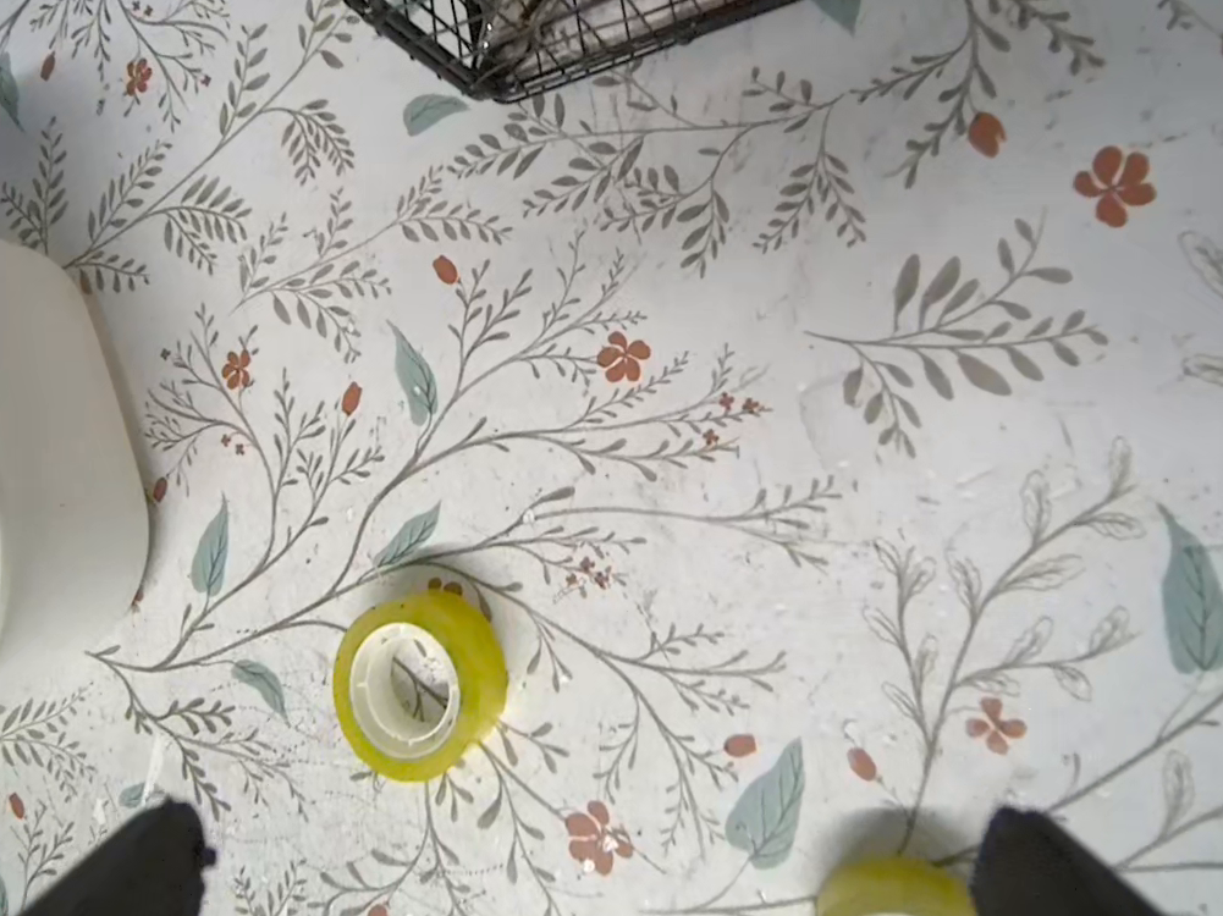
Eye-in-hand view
Query: Would you mind estimating how wide the tape roll @ (418, 666) is (meters)? Round it.
Result: 0.05
